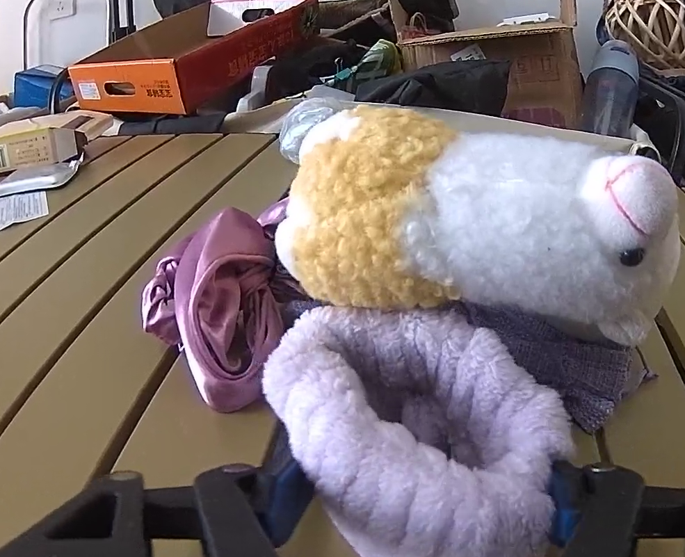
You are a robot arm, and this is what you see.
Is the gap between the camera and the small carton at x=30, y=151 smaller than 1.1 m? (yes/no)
Yes

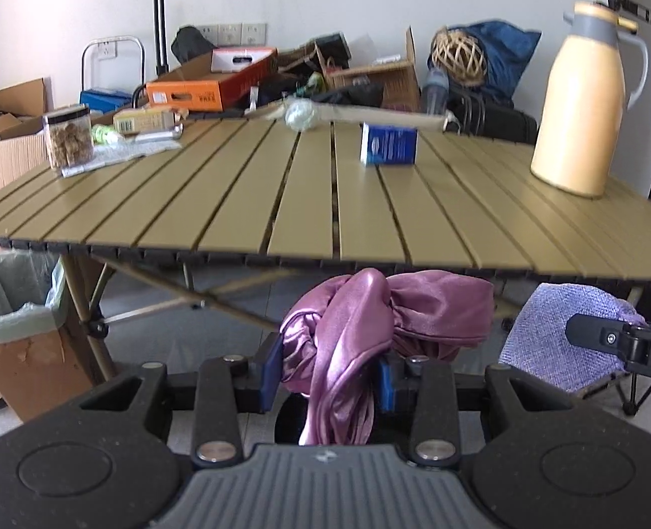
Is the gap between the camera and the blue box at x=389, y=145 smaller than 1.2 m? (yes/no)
Yes

